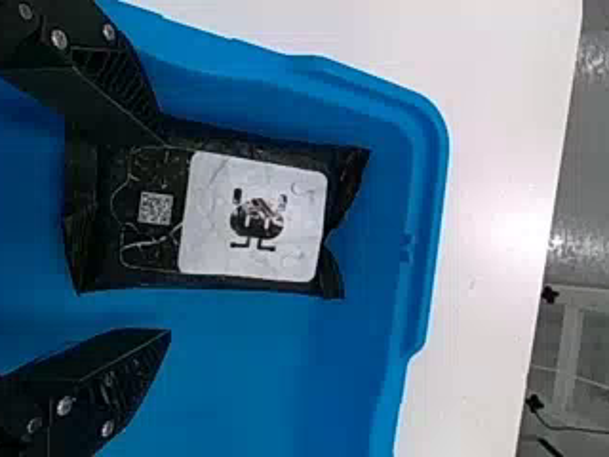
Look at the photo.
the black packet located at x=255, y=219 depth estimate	0.200 m.
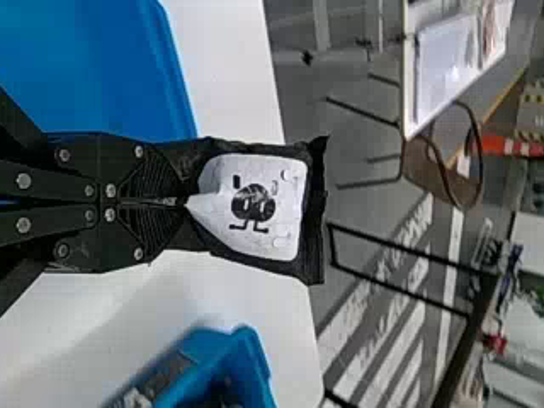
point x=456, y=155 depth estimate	4.125 m.
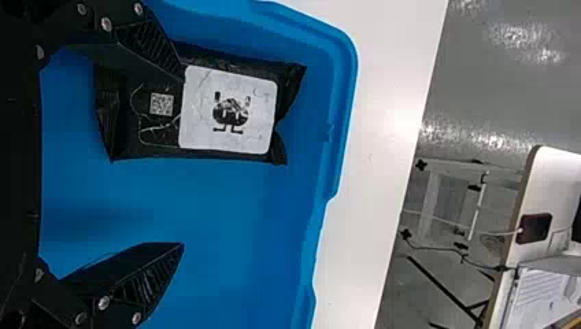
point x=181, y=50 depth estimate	0.200 m.
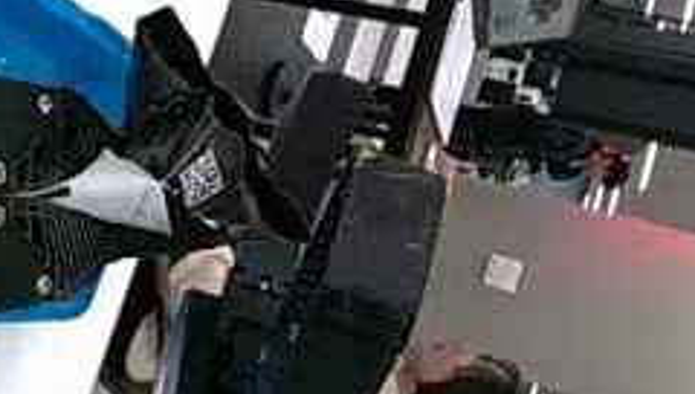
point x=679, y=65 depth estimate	1.669 m.
